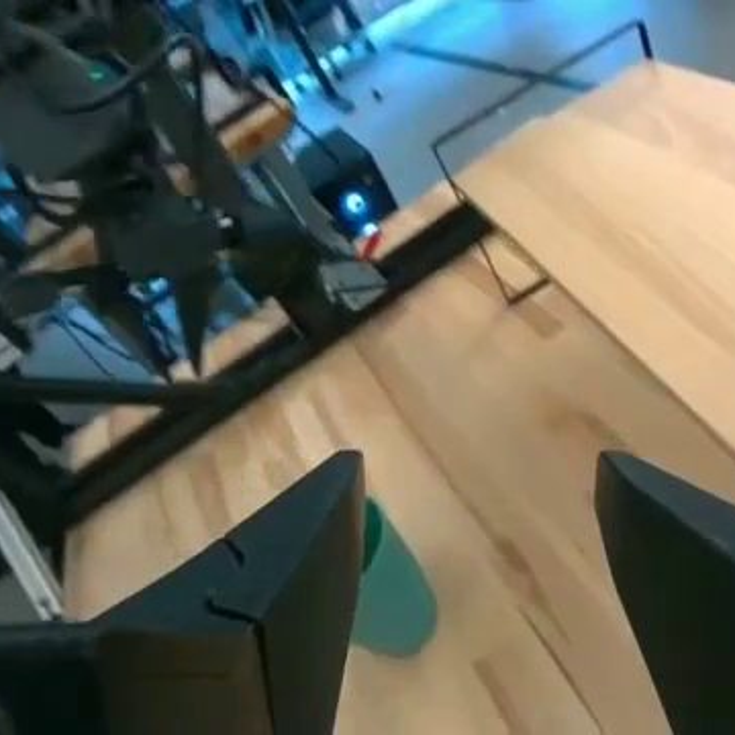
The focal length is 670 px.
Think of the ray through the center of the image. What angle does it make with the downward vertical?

~56°

